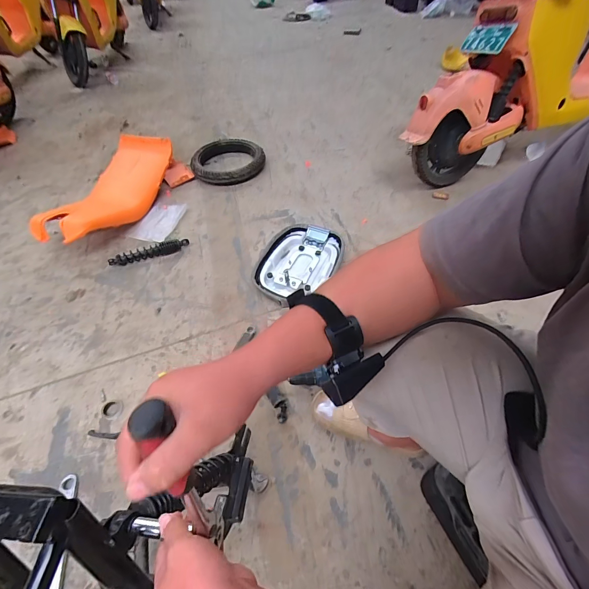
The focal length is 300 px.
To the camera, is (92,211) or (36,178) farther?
(36,178)

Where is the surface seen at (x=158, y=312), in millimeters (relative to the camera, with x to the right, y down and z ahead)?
(-445, 59, 998)

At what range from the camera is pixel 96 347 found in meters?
0.914

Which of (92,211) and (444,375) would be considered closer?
(444,375)

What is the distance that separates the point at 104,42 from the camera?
2.061 meters

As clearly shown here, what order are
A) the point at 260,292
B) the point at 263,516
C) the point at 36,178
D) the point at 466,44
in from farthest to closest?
1. the point at 36,178
2. the point at 466,44
3. the point at 260,292
4. the point at 263,516

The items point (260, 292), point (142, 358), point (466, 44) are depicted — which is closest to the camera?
point (142, 358)

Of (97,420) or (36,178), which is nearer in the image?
(97,420)

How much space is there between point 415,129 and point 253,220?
722mm

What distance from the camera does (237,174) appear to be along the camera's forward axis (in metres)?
1.381

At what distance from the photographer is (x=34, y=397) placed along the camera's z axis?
0.827m

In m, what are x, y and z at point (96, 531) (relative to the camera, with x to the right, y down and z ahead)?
(-0.208, 0.248, 0.319)

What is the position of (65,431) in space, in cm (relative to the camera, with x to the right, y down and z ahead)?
(-57.9, 34.7, 77.1)

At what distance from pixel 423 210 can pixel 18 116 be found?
232.7cm

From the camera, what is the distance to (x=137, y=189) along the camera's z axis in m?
1.441

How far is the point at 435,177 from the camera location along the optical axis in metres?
1.333

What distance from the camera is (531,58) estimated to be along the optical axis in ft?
3.429

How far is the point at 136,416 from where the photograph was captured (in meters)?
0.216

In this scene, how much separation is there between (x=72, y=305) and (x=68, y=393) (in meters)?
0.322

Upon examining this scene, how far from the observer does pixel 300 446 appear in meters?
0.739

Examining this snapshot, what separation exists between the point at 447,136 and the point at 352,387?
125.8 cm

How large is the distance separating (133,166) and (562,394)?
5.371 ft

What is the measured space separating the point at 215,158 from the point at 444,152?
1.073m
